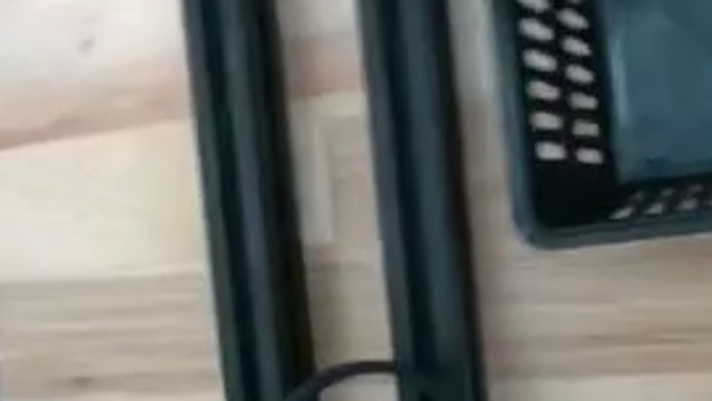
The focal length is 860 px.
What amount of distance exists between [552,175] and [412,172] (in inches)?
2.09

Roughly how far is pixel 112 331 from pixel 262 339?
68 mm

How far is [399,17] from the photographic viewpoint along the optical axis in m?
0.24

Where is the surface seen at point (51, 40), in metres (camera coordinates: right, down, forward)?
(-0.100, -0.052, 0.315)

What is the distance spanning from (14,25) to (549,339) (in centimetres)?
21.4

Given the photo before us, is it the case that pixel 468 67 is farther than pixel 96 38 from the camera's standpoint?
No

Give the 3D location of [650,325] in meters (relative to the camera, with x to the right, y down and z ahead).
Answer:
(0.080, 0.034, 0.222)

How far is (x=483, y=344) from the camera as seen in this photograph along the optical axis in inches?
9.60

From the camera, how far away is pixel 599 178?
0.22m

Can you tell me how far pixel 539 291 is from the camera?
237 millimetres

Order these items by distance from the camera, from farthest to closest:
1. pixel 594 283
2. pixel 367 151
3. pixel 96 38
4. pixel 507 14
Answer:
pixel 96 38 → pixel 367 151 → pixel 594 283 → pixel 507 14

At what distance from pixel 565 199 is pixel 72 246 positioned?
0.18 metres

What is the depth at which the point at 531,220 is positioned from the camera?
0.600 feet

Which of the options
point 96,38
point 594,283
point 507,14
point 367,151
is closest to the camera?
point 507,14

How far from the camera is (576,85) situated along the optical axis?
0.708 ft

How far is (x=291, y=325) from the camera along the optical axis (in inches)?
10.27

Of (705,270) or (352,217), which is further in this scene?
(352,217)

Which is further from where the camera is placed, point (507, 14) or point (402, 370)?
point (402, 370)

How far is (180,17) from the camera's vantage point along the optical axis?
26.7 cm

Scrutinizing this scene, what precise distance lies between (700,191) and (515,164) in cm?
5.2

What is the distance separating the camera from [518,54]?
0.20 metres

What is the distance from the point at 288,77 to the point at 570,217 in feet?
0.38

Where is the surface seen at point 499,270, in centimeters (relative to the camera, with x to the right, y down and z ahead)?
(4.2, 2.0, 24.2)
